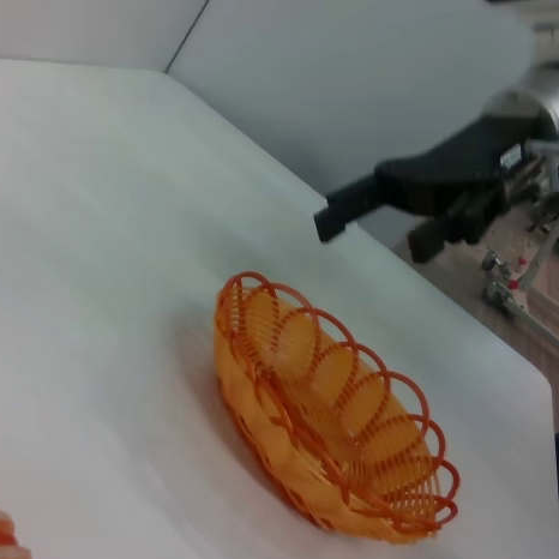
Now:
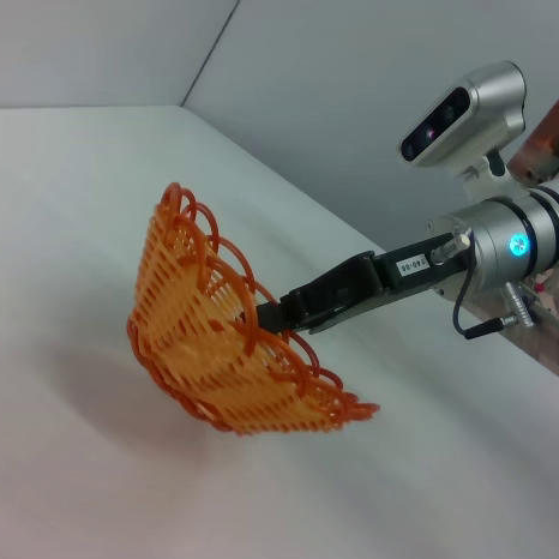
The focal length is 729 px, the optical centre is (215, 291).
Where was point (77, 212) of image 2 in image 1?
[55, 161]
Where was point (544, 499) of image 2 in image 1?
[492, 460]
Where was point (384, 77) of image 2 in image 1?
[366, 54]
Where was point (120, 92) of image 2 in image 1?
[105, 53]
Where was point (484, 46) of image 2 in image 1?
[464, 28]
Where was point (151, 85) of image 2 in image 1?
[136, 49]
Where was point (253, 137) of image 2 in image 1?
[236, 108]
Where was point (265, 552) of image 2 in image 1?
[219, 478]
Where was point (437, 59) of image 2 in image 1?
[418, 39]
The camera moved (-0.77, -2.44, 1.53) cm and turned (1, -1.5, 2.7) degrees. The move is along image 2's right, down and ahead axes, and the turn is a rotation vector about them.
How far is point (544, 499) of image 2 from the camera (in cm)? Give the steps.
Match in image 1: (492, 460)
Lens distortion: small
Corrected for the turn = (492, 460) rotated by (-1, 1.5, -2.7) degrees = (523, 461)
Shift in y = 461 - 499 = -38 px
Pixels from centre = 461 - 291 = 170 px
Depth = (focal length * move down - pixels from centre * move ahead) / shift = (729 * (-2.44) - 170 * 1.53) / (-38) = (-1778.76 - 260.1) / (-38) = -2038.86 / (-38) = 53.7 cm
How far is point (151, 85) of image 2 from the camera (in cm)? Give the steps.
Match in image 1: (136, 49)
Lens distortion: small
Corrected for the turn = (136, 49) rotated by (-1, 1.5, -2.7) degrees = (145, 67)
Shift in y = 67 - 85 = -18 px
Pixels from centre = 67 - 291 = -224 px
Depth = (focal length * move down - pixels from centre * move ahead) / shift = (729 * (-2.44) - (-224) * 1.53) / (-18) = (-1778.76 - (-342.72)) / (-18) = -1436.04 / (-18) = 79.8 cm
